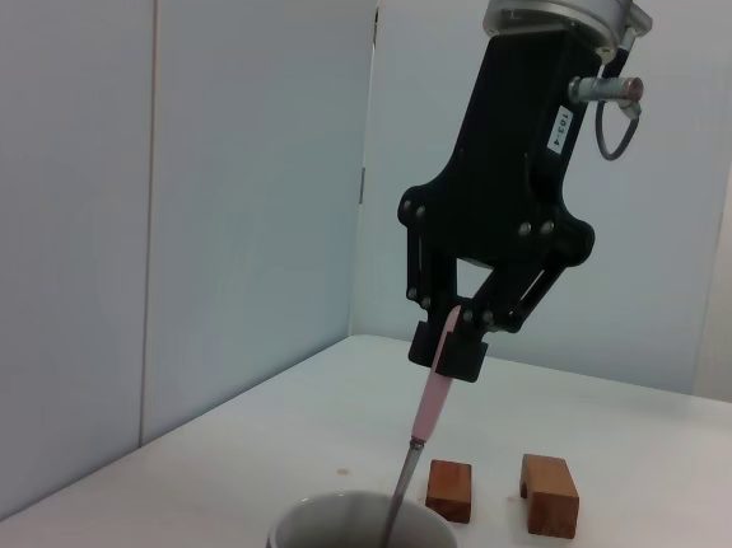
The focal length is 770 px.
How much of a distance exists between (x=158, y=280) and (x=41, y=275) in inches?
4.54

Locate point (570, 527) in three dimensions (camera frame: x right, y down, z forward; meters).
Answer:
(0.130, 0.161, 0.497)

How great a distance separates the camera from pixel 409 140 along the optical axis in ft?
2.949

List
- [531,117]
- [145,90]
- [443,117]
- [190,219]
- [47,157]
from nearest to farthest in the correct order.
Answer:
[531,117], [47,157], [145,90], [190,219], [443,117]

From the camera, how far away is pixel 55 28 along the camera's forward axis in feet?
1.467

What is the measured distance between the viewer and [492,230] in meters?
0.311

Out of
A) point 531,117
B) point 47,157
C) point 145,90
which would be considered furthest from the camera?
point 145,90

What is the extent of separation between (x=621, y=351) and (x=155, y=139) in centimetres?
57.2

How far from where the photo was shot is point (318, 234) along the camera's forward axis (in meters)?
0.826

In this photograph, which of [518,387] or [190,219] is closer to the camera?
[190,219]

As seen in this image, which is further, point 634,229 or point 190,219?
point 634,229

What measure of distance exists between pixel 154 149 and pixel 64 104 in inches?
3.53

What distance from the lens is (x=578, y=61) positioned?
11.92 inches

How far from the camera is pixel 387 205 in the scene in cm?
91.9

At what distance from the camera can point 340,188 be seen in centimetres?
86.1

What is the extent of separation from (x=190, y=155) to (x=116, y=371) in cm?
16.9

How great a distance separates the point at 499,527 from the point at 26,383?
0.310 metres

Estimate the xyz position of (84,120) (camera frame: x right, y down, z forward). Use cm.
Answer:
(-17.3, -9.5, 48.0)

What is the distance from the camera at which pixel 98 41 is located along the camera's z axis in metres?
0.480

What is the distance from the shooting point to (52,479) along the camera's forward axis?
0.506 metres

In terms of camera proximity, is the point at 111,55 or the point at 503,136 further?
the point at 111,55

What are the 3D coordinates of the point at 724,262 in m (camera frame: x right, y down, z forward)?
(1.086, -0.035, 2.383)

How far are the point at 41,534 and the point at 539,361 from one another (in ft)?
1.943
